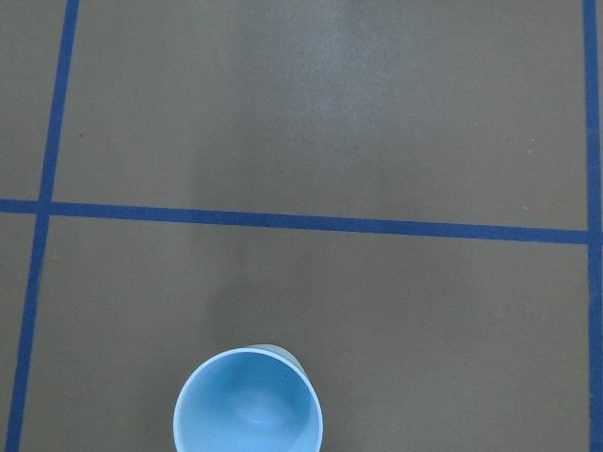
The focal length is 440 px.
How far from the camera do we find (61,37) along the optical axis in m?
0.34

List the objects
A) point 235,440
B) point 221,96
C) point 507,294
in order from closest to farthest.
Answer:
point 235,440, point 507,294, point 221,96

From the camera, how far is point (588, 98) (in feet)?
1.08

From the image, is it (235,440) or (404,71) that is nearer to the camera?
(235,440)

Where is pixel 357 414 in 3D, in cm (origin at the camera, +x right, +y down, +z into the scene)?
(3.9, 13.1, 30.8)

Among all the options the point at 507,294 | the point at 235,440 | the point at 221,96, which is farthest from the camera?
the point at 221,96

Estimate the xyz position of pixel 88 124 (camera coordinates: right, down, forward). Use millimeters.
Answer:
(-161, -77, 336)

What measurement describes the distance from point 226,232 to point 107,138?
116 mm

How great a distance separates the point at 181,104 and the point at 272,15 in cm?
9.8

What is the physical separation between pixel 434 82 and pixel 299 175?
0.12 meters

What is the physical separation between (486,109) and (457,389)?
0.20 m

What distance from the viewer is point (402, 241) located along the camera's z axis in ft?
1.05

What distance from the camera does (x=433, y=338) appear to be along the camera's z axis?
1.027 feet

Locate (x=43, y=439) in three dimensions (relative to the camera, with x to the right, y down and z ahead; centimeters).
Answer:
(-18.1, 15.0, 31.1)

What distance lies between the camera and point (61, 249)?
325 mm

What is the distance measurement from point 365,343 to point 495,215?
13.2 centimetres

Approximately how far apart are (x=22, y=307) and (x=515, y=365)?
1.163 feet

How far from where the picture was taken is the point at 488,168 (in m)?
0.33

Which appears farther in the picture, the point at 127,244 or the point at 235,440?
the point at 127,244

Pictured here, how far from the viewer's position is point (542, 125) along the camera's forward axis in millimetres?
327

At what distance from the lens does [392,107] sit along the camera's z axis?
0.33 meters

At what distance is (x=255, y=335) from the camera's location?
1.036ft

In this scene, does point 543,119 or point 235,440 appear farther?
point 543,119
